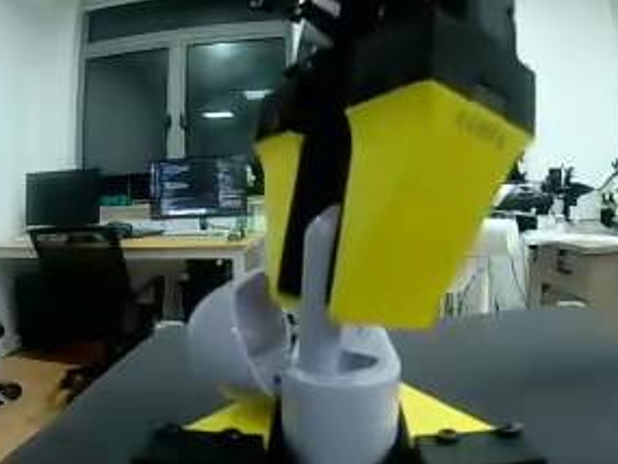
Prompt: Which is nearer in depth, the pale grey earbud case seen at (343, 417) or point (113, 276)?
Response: pale grey earbud case seen at (343, 417)

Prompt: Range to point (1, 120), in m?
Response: 2.36

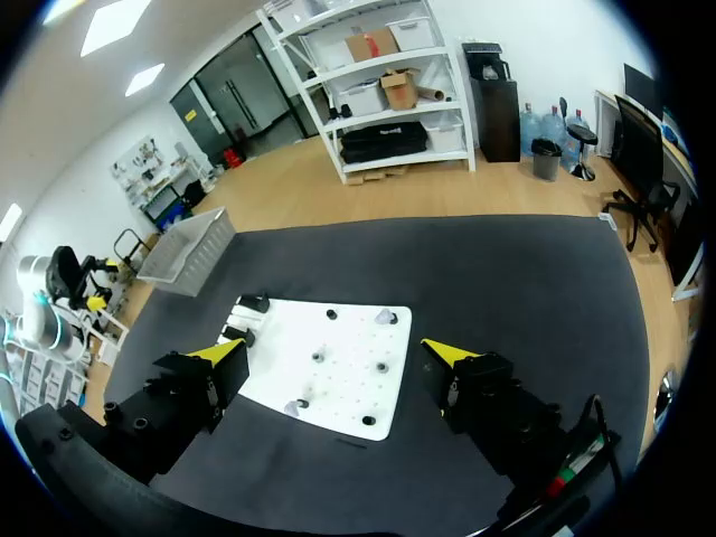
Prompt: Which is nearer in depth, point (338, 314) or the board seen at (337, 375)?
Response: board seen at (337, 375)

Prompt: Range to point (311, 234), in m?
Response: 0.46

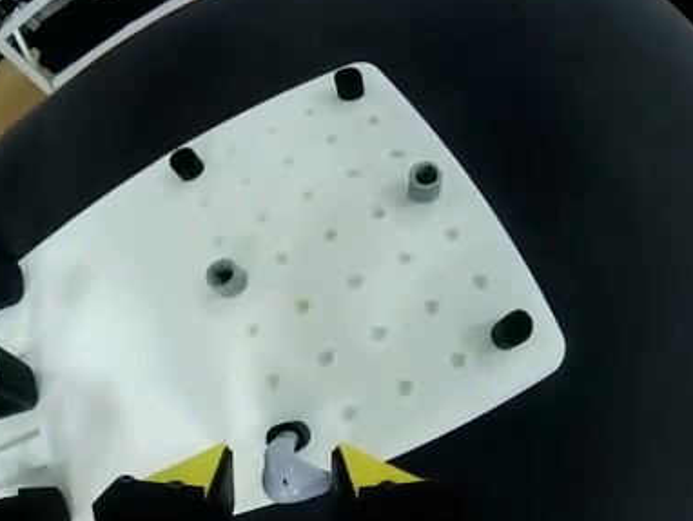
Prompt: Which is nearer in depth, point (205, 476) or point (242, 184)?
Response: point (205, 476)

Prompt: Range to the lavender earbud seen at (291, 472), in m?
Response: 0.08

